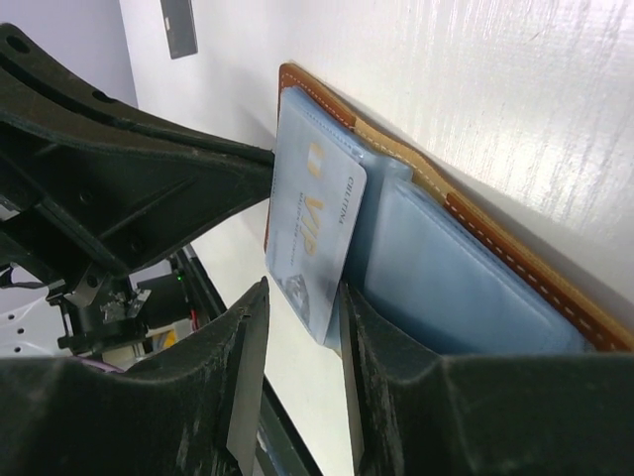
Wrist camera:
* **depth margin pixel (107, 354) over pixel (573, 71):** 37.2 cm.
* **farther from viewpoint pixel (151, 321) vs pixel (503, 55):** Pixel (151, 321).
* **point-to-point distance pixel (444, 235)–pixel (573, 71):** 4.1 cm.
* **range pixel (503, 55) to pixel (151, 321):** 47.4 cm.
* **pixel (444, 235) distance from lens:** 9.3 cm.
